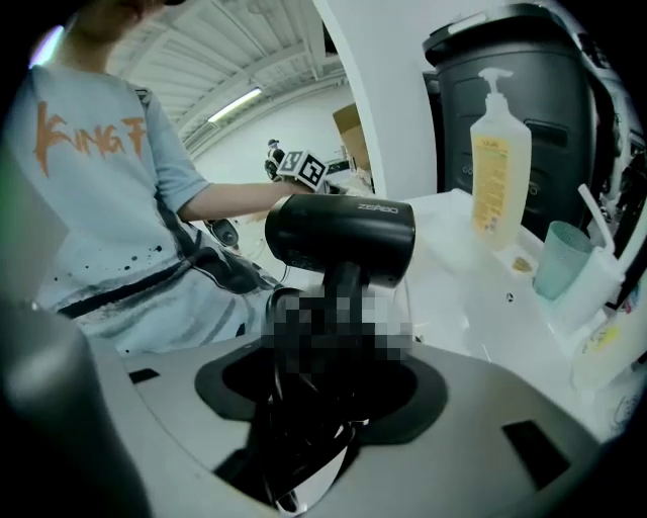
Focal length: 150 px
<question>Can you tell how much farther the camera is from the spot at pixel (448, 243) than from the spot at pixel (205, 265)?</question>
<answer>about 85 mm</answer>
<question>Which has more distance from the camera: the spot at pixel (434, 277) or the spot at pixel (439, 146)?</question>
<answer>the spot at pixel (439, 146)</answer>
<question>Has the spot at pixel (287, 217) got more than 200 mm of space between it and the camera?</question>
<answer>no</answer>
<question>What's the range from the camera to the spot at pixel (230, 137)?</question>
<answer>about 3025 mm</answer>
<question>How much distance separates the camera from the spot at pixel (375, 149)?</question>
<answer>about 522 mm</answer>
